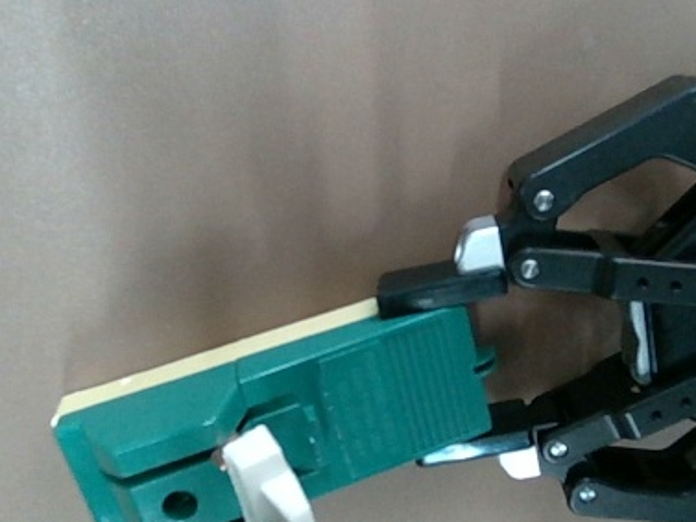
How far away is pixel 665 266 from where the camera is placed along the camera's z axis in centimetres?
18.3

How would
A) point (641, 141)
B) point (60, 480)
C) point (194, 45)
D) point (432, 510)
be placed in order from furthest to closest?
point (432, 510) → point (60, 480) → point (194, 45) → point (641, 141)

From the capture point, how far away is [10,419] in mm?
212

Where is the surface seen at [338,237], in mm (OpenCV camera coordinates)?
(-3, -7, 217)

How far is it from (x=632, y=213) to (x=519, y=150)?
46 mm

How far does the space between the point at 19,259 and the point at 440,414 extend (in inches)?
4.96

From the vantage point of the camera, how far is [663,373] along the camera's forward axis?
196 mm

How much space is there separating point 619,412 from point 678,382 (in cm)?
1.8

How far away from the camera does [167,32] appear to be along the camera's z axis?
0.197m

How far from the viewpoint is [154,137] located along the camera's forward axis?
20.2 centimetres

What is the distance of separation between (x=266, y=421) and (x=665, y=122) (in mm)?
128

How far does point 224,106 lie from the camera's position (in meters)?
0.203

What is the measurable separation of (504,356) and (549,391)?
19mm

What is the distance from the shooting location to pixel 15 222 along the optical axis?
0.201 m

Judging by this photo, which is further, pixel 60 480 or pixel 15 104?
pixel 60 480

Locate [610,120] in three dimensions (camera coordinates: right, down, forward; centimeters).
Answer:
(6.9, -3.7, 18.7)

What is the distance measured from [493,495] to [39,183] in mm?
178

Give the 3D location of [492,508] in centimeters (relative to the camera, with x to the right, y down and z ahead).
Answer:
(5.2, 8.9, 25.0)

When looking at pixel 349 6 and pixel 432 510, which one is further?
pixel 432 510

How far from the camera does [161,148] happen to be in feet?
0.666

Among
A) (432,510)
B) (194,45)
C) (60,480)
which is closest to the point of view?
(194,45)

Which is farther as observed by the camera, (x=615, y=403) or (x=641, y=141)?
(x=615, y=403)

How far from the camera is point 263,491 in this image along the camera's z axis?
15.5 cm
